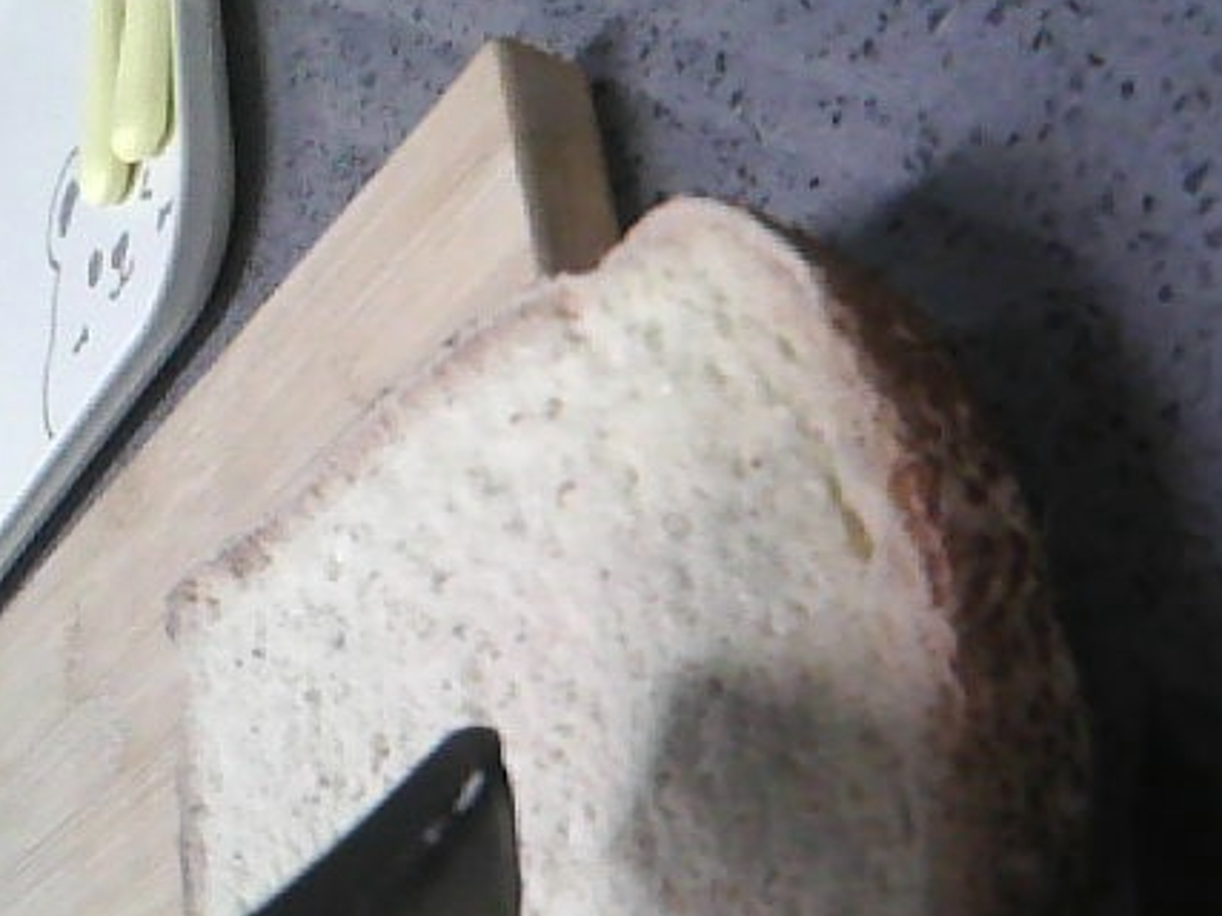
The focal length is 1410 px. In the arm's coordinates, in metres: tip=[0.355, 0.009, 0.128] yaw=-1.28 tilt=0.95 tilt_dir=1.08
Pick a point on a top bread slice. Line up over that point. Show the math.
Top bread slice: at (682, 530)
Where the gripper would land: (845, 820)
Offset right in the picture ~ -0.020 m
Offset up in the picture ~ 0.027 m
Picture right, in the arm's axes = (cos(yaw), sin(yaw)) = (cos(-1.28), sin(-1.28)) = (0.287, -0.958)
Picture up, in the arm's axes = (-sin(yaw), cos(yaw)) = (0.958, 0.287)
Move = offset right * picture right + offset up * picture up = -0.020 * (0.287, -0.958) + 0.027 * (0.958, 0.287) = (0.020, 0.027) m
Goal = tip + move = (0.355, 0.009) + (0.020, 0.027) = (0.375, 0.036) m
Length of the move = sqrt(0.020**2 + 0.027**2) = 0.034 m
Lined up already (within 0.02 m)? 0.034 >= 0.02, so no
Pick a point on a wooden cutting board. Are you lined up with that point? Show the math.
Wooden cutting board: at (47, 739)
Where the gripper would land: (845, 820)
Offset right in the picture ~ -0.250 m
Offset up in the picture ~ 0.017 m
Picture right, in the arm's axes = (cos(yaw), sin(yaw)) = (cos(-1.28), sin(-1.28)) = (0.287, -0.958)
Picture up, in the arm's axes = (-sin(yaw), cos(yaw)) = (0.958, 0.287)
Move = offset right * picture right + offset up * picture up = -0.250 * (0.287, -0.958) + 0.017 * (0.958, 0.287) = (-0.055, 0.244) m
Goal = tip + move = (0.355, 0.009) + (-0.055, 0.244) = (0.300, 0.253) m
Length of the move = sqrt((-0.055)**2 + 0.244**2) = 0.250 m
Lined up (within 0.02 m)? 0.250 >= 0.02, so no
